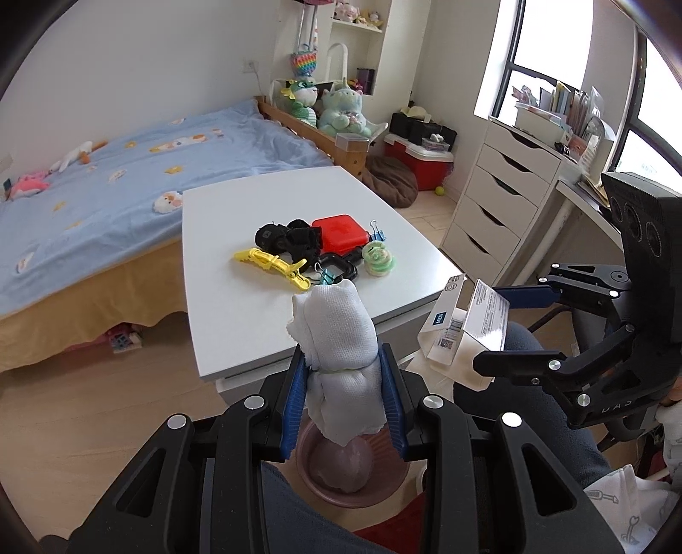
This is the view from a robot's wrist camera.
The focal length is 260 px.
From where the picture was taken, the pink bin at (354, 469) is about 51.1 centimeters away.
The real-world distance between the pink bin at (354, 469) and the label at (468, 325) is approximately 55.1 centimeters.
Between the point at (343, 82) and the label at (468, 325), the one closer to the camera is the label at (468, 325).
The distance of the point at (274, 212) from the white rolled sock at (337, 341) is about 33.1 centimeters.
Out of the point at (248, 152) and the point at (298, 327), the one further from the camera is the point at (248, 152).
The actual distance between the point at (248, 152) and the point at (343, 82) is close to 80.0 centimeters.
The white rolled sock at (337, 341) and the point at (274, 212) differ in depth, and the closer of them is the white rolled sock at (337, 341).
